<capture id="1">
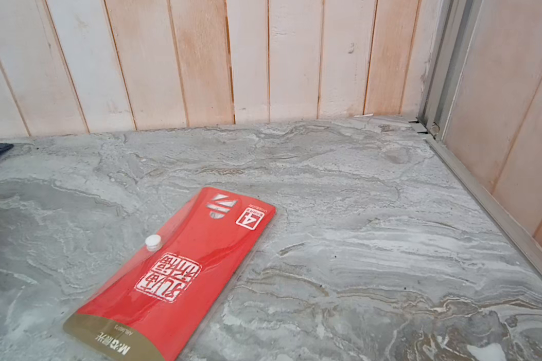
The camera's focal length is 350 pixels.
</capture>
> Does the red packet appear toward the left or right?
left
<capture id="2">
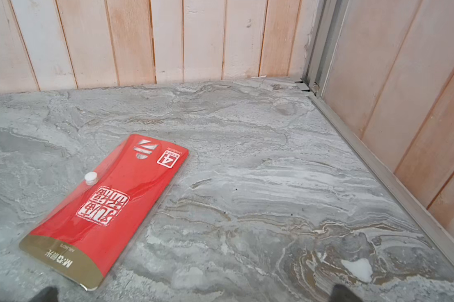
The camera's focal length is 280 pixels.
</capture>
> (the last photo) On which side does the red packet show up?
left
